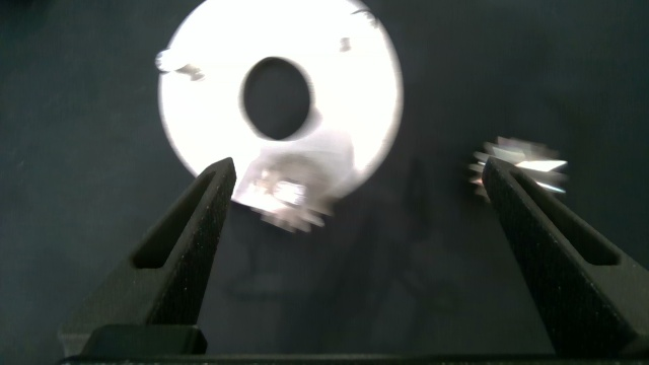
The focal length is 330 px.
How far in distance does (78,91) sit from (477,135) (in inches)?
9.64

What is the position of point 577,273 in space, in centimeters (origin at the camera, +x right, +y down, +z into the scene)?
(5.7, 2.1, 7.5)

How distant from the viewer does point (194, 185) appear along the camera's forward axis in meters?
0.105

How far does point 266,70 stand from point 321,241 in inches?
4.40

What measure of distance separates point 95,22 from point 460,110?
0.733 feet

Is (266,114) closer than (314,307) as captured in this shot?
Yes

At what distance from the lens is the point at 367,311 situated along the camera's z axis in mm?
223

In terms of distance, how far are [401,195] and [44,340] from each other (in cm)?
26.1

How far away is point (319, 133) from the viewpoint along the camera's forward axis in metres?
0.195

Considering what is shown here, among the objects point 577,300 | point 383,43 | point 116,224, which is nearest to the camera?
point 577,300

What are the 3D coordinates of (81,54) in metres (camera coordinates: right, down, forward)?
(-0.147, -0.077, 0.195)

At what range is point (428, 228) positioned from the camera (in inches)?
8.41

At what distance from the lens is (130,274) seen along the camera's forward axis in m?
0.074

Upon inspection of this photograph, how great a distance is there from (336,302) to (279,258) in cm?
4.9

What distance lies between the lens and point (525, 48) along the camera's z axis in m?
0.195

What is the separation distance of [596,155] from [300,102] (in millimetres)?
188

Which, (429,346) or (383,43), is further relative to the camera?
(429,346)

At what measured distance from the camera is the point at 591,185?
209 millimetres

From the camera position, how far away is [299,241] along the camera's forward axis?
0.214 metres

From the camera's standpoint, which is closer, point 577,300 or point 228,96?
point 577,300

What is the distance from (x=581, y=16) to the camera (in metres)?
0.193

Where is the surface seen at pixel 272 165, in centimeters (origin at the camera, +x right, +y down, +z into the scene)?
(-3.2, -1.0, 18.7)

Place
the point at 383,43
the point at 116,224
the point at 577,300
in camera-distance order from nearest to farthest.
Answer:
the point at 577,300, the point at 383,43, the point at 116,224
